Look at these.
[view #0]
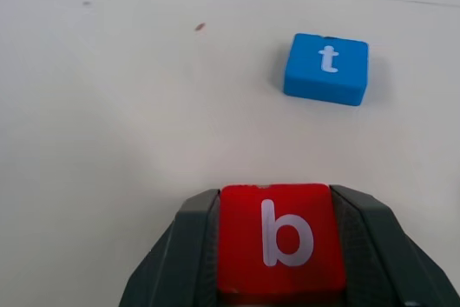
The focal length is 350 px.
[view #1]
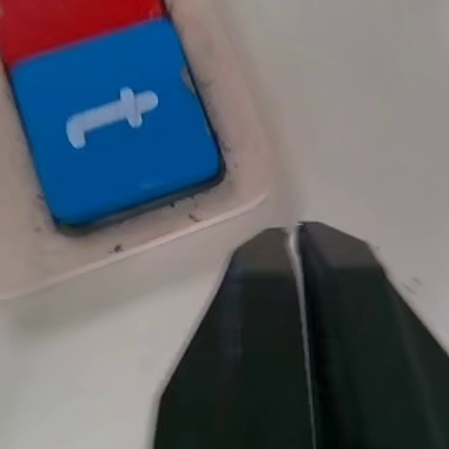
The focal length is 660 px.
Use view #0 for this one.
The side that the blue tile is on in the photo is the right.
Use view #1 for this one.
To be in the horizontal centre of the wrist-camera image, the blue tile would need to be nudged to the right.
